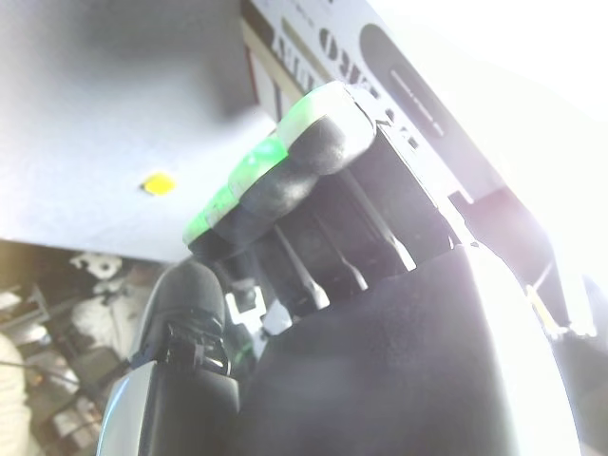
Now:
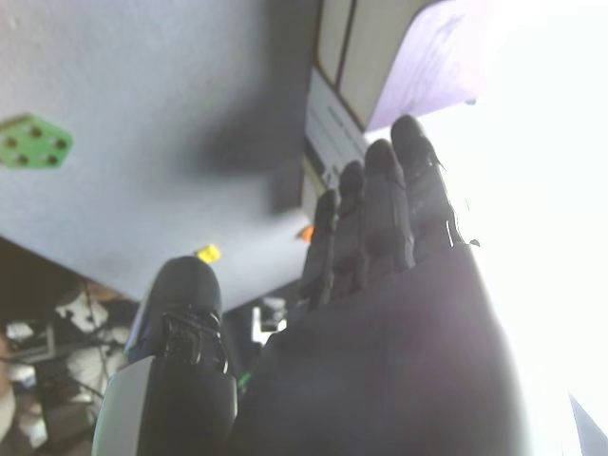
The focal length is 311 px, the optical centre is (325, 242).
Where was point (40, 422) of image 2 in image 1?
[68, 371]
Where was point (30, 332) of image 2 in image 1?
[18, 300]
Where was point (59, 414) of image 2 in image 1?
[84, 361]
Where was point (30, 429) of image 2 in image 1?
[62, 379]
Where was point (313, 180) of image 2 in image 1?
[264, 57]
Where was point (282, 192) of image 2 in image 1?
[228, 85]
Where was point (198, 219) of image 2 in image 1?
[125, 143]
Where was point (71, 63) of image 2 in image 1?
out of view
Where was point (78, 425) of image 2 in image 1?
[106, 366]
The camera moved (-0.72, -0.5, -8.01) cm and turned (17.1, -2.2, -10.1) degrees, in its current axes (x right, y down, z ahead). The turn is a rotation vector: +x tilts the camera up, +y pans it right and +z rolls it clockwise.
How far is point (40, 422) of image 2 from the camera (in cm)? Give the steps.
Match in image 1: (68, 371)
Lens distortion: too large to triangulate
Depth by eye ~ 161.7 cm
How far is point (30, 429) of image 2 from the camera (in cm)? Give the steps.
Match in image 1: (62, 379)
Lens distortion: too large to triangulate
Depth by eye ~ 158.1 cm
